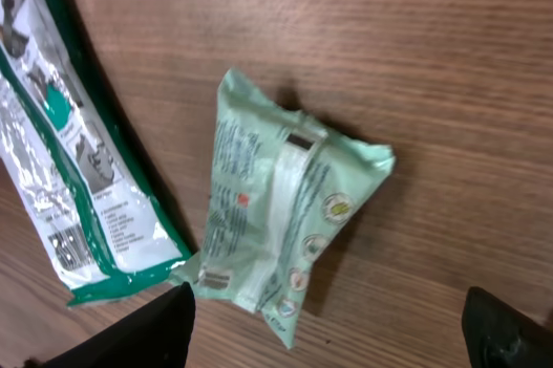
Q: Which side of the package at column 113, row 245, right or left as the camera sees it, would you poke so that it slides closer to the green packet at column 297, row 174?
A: Left.
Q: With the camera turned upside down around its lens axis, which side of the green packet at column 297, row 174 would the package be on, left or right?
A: Right.
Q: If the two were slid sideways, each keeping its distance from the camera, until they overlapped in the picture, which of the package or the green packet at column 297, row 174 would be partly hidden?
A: The package.
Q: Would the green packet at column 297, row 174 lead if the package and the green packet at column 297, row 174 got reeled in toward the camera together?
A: Yes.
